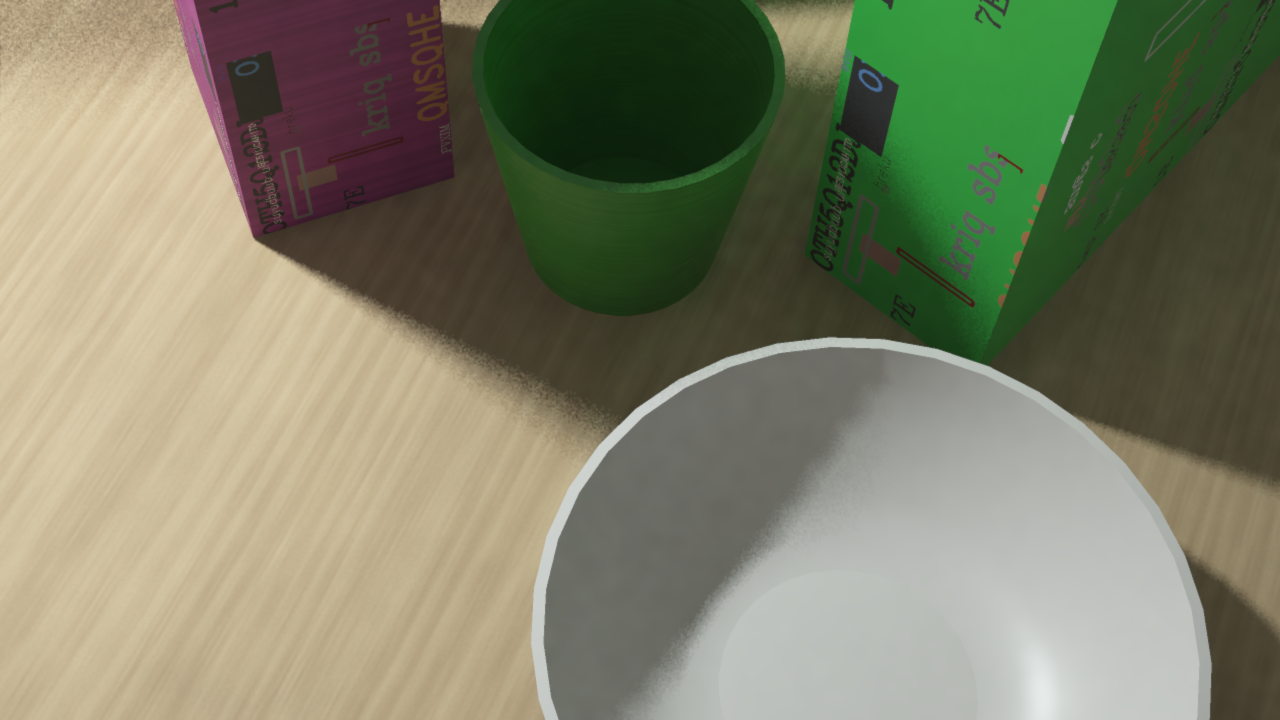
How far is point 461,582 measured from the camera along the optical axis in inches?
19.98

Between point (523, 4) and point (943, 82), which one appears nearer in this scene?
point (943, 82)

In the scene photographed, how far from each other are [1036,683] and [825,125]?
0.654 ft

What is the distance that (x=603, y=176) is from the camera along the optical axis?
1.891 feet

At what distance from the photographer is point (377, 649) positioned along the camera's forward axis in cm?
49.6

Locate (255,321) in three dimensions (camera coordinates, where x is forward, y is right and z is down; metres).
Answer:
(0.549, -0.115, -0.012)

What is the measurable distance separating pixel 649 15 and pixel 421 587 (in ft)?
0.585

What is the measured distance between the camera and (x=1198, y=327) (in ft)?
1.837

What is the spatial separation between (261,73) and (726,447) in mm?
164

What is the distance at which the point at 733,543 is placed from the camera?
50.7 cm

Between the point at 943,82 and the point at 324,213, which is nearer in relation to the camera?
the point at 943,82

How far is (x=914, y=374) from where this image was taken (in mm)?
500

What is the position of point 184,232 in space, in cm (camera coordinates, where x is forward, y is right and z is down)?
(56.5, -14.0, -3.9)

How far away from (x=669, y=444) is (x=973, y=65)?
0.128 m

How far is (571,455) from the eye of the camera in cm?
52.9

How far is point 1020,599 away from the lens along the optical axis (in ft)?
1.639

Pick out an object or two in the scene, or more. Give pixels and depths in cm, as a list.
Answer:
- cup (626,127): 57.1 cm

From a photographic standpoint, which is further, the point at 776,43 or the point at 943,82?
the point at 776,43
